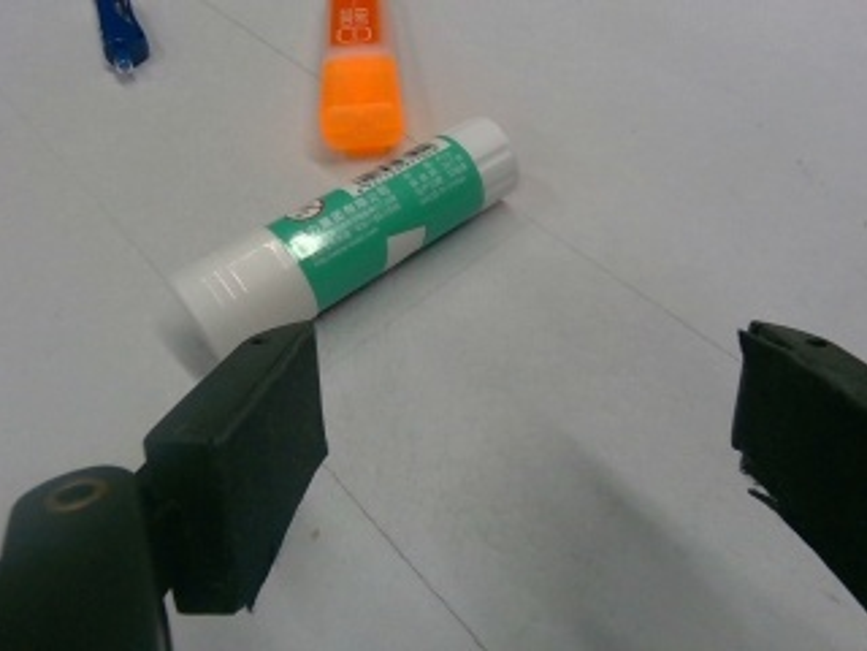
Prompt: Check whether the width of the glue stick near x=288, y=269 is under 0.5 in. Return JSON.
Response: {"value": false}

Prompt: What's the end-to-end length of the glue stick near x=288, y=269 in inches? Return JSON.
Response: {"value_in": 3.7}

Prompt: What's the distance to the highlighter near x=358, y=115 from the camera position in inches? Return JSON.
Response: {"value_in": 7.2}

